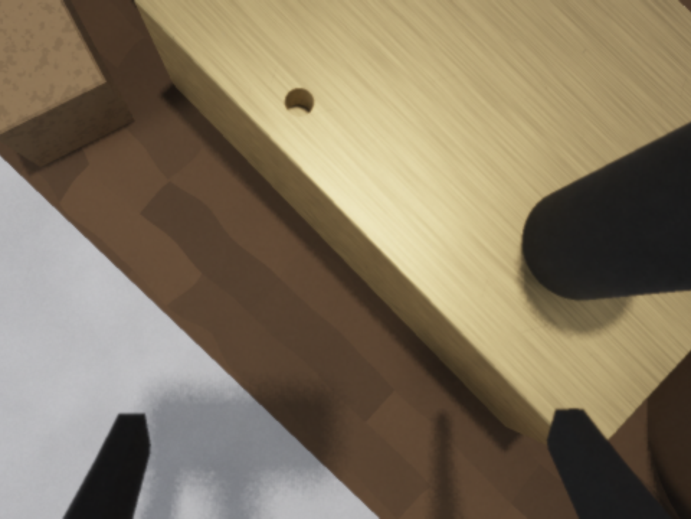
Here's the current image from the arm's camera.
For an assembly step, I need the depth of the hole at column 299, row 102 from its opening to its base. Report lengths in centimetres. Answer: 1.2
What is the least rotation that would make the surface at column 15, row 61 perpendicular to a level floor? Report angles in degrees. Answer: 90
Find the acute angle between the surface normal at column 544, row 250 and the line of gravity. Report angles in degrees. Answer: 90
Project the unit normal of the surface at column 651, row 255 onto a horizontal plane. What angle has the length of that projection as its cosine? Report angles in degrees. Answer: 0
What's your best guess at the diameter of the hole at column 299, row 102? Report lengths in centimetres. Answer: 0.8
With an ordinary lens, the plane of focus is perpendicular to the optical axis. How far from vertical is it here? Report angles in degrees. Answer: 81
